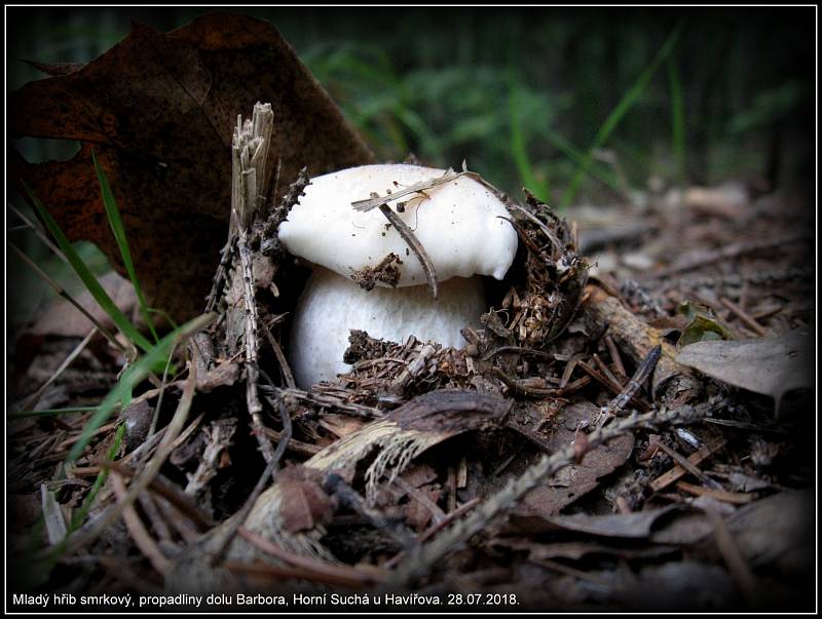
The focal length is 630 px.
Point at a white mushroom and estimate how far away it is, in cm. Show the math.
Location: (370, 239)
Edge pixels: (294, 313), (503, 204)
Size in pixels = sqrt((503 - 294)^2 + (313 - 204)^2) = 236 px
Real size: about 5.5 cm
Distance from the camera = focal length * real size / size in pixels = 630 * 5.5 / 236 = 14.7 cm
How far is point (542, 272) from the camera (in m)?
0.153
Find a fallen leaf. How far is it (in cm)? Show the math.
Location: (174, 143)
Edge pixels: (38, 195), (319, 84)
Size in pixels = sqrt((319 - 38)^2 + (195 - 84)^2) = 302 px
Real size: about 8.1 cm
Distance from the camera = focal length * real size / size in pixels = 630 * 8.1 / 302 = 16.9 cm
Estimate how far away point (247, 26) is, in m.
0.164
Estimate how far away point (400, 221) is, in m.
0.138
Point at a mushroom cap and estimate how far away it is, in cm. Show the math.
Location: (430, 218)
Edge pixels: (288, 218), (516, 234)
Size in pixels = sqrt((516 - 288)^2 + (234 - 218)^2) = 229 px
Real size: about 5.2 cm
Distance from the camera = focal length * real size / size in pixels = 630 * 5.2 / 229 = 14.3 cm
